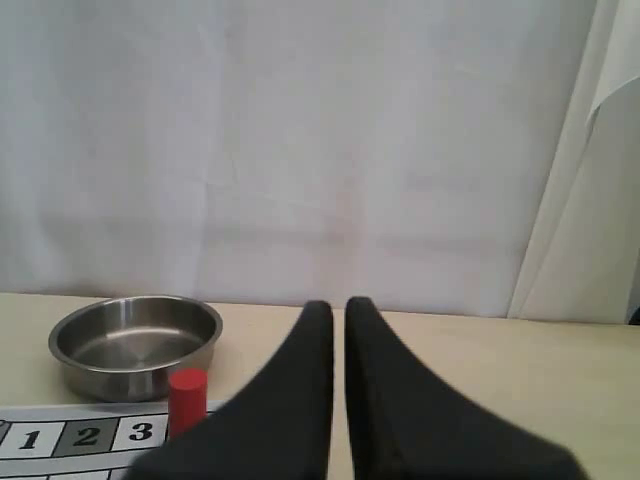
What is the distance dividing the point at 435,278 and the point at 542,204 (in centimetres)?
17.7

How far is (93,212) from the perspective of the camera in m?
0.68

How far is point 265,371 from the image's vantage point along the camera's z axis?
8.3 cm

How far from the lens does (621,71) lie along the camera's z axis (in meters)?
0.59

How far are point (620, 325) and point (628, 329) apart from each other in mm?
12

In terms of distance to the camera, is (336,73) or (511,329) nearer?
(336,73)

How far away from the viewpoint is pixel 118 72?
622 mm

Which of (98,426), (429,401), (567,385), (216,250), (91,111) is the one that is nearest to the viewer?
(429,401)

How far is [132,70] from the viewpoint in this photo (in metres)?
0.62

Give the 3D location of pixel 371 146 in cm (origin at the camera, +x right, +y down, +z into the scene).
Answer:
(7.0, -9.8, 65.6)

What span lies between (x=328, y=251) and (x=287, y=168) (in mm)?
134

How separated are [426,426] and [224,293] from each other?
68.6cm

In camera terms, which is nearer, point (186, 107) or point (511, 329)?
point (186, 107)

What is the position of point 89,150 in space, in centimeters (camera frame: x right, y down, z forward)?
(-30.2, -9.2, 65.3)

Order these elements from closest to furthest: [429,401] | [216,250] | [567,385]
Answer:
[429,401] → [567,385] → [216,250]

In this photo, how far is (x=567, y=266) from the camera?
0.71 metres

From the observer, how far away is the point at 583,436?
49.9 centimetres

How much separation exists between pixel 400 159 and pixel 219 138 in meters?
0.24

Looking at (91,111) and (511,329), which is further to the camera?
(511,329)

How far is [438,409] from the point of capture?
6.8 centimetres

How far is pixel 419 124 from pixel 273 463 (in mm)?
629

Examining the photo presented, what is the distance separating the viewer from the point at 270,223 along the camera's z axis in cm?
69.0

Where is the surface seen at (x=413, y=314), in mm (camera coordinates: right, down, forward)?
(140, 140, 736)
